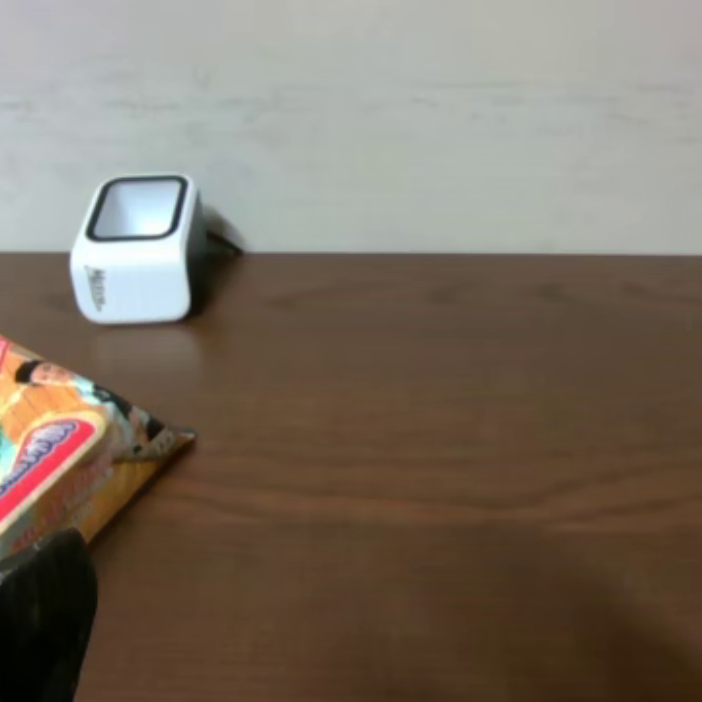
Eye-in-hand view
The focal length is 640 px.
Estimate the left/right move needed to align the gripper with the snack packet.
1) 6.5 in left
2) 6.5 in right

1)

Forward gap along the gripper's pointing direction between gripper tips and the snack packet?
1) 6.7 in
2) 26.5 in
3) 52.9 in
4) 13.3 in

1)

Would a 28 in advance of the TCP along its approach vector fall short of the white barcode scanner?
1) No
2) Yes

1)

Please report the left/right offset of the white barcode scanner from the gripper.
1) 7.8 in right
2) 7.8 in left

2)

